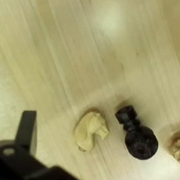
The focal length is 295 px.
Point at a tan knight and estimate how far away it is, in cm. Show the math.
Location: (91, 130)
Edge pixels: (75, 142), (104, 118)
Apparent span = √((104 - 75)² + (142 - 118)²) = 38 px
Physical span ≈ 3.3 cm
Distance from the camera = focal length × physical span / apparent span = 295 × 3.3 / 38 = 25.6 cm
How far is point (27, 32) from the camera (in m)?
0.23
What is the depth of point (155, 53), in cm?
24.6
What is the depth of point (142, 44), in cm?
24.3
